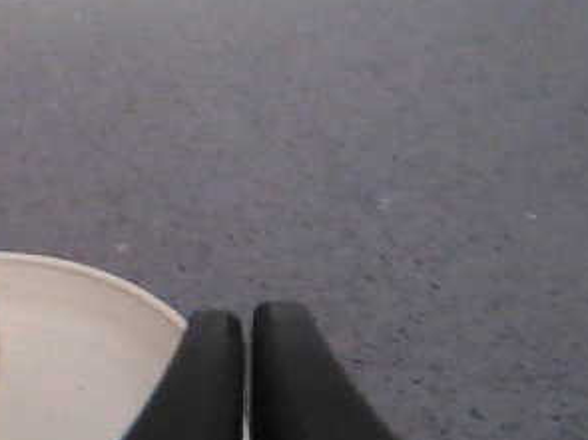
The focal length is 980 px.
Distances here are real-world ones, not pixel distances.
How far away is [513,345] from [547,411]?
28 mm

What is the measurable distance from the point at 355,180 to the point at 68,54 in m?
0.18

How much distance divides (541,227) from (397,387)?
0.10 metres

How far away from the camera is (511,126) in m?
0.44

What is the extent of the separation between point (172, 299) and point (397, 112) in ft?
0.52

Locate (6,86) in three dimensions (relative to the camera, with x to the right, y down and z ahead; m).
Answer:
(-0.140, -0.065, 0.471)

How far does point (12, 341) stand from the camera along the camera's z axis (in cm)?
31.5

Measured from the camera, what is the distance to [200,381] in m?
0.10

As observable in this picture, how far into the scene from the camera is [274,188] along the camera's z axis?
403 millimetres

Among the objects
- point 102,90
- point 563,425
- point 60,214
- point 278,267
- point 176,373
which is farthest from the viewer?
point 102,90

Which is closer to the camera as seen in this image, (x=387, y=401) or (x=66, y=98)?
(x=387, y=401)

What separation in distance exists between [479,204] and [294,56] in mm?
148

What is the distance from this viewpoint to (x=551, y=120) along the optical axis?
447 mm

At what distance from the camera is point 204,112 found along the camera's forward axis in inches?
17.83

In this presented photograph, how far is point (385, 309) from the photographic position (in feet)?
1.13

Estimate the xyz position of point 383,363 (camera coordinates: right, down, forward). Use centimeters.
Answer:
(2.9, 4.5, 32.3)

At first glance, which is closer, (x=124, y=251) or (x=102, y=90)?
(x=124, y=251)

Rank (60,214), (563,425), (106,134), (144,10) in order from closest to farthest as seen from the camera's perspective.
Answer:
(563,425) < (60,214) < (106,134) < (144,10)

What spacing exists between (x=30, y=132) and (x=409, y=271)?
18.8 cm

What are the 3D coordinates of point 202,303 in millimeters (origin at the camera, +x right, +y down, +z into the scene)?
(-32, 29, 345)

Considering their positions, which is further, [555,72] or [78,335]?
[555,72]

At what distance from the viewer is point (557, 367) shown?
0.32 m

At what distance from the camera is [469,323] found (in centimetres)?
33.8
